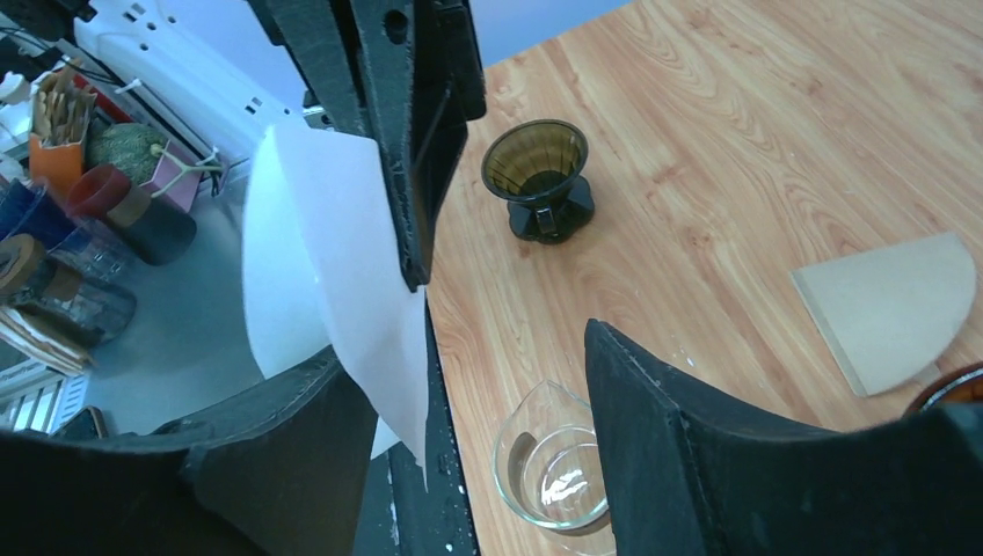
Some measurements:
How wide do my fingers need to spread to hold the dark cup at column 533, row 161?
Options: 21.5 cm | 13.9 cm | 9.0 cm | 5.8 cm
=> 9.0 cm
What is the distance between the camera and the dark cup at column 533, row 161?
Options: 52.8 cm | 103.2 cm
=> 52.8 cm
